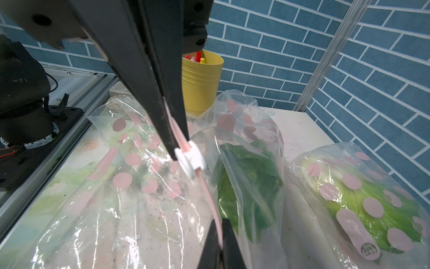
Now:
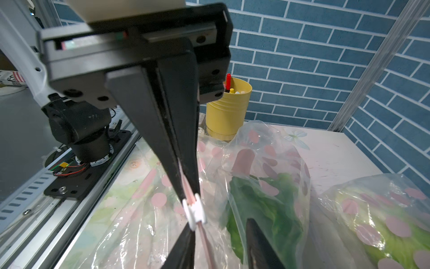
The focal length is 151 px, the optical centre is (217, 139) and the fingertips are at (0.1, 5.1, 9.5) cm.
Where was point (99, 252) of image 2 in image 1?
[43, 245]
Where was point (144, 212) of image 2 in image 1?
[104, 196]
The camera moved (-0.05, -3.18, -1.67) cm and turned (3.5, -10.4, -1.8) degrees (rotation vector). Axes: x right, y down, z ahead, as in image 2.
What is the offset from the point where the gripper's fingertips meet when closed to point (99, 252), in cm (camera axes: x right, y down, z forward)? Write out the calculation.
Same point in image 1: (43, 245)
Lens distortion: small, but non-square pixels can throw off triangulation
Depth ≈ 23.1 cm
Right of the camera ≈ -18.0 cm
Down from the camera ≈ 16.2 cm
Offset = (right, down, depth) - fingertips = (-18.0, 16.2, 23.1) - (0.1, 5.1, 9.5) = (-18.1, 11.1, 13.6) cm
If I closed now, would that point be between the fingertips? no
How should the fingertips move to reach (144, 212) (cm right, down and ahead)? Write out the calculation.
Same point in image 1: (104, 196)
Lens distortion: small, but non-square pixels can throw off triangulation
Depth ≈ 28.0 cm
Right of the camera ≈ -13.5 cm
Down from the camera ≈ 12.7 cm
Offset = (right, down, depth) - fingertips = (-13.5, 12.7, 28.0) - (0.1, 5.1, 9.5) = (-13.6, 7.6, 18.5) cm
If I closed now, would that point be between the fingertips? no
